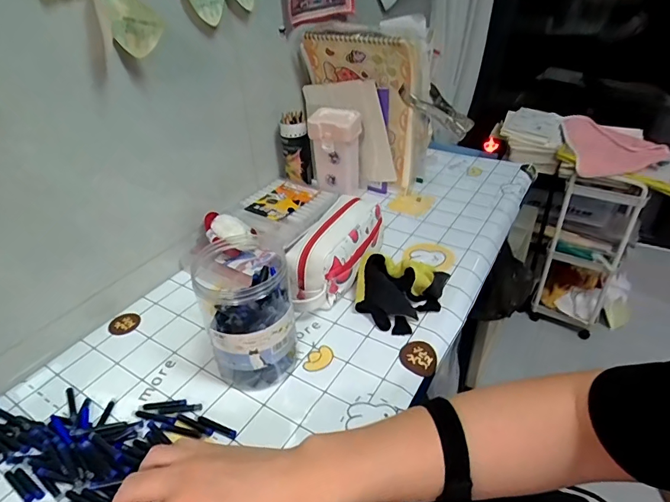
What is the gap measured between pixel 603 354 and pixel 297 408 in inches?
59.59

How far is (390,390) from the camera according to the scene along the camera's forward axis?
1.593 feet

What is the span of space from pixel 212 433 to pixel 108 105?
405 millimetres

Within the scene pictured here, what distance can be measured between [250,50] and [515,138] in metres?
1.022

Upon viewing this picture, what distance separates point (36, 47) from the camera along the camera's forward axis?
0.438 metres

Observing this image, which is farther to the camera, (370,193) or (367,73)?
(370,193)

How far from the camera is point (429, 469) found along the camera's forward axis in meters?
0.335

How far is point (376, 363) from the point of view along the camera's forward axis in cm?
51.6

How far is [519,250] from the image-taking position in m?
1.211

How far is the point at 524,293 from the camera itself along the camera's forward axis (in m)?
0.912

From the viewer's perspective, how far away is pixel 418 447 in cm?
33.9

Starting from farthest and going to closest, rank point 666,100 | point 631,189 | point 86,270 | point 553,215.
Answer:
point 666,100 → point 553,215 → point 631,189 → point 86,270

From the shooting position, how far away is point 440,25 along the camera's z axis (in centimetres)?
136.9

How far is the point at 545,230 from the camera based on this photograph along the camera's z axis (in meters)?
1.523

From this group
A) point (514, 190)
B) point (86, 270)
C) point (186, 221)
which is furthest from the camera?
point (514, 190)

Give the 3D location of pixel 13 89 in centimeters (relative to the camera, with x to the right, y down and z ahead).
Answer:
(-32.6, -16.4, 43.4)

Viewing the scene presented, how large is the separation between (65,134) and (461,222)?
60.6 centimetres

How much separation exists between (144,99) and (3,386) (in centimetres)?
39.0

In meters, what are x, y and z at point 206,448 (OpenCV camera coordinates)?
(-0.109, 0.168, 0.364)

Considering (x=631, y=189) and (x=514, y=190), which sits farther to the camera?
(x=631, y=189)

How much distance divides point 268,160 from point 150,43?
32.6 centimetres

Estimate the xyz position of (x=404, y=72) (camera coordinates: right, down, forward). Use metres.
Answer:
(0.117, -0.301, 0.722)

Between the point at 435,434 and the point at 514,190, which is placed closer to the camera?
the point at 435,434
